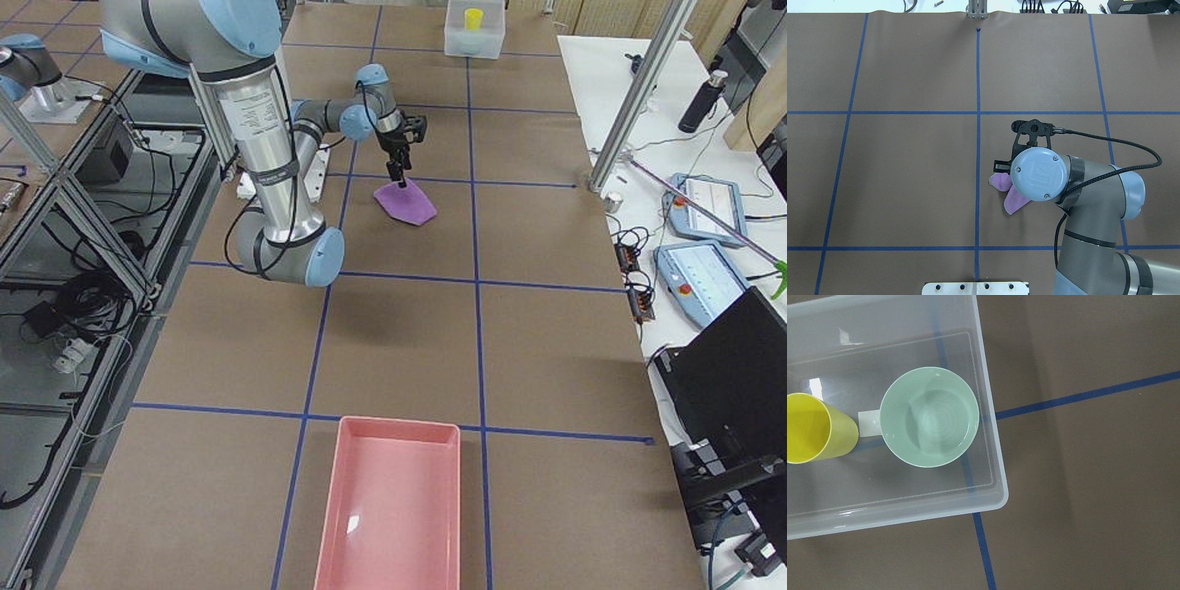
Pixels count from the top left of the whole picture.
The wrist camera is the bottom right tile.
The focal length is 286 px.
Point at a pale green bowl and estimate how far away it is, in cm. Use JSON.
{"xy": [929, 424], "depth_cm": 38.1}
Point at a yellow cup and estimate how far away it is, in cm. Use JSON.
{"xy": [812, 429], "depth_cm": 37.1}
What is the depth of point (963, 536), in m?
0.37
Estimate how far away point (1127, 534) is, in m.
0.36
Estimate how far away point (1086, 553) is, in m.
0.36
